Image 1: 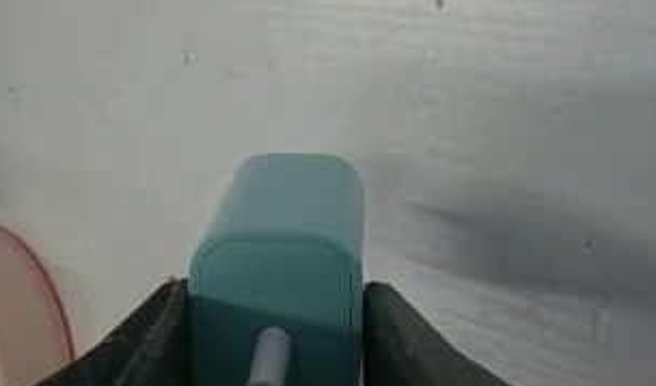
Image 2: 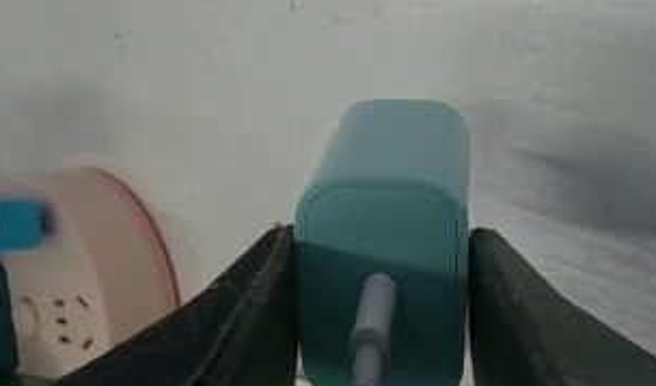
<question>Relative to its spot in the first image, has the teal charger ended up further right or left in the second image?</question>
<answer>Right.</answer>
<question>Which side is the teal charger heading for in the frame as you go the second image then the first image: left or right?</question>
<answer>Left.</answer>
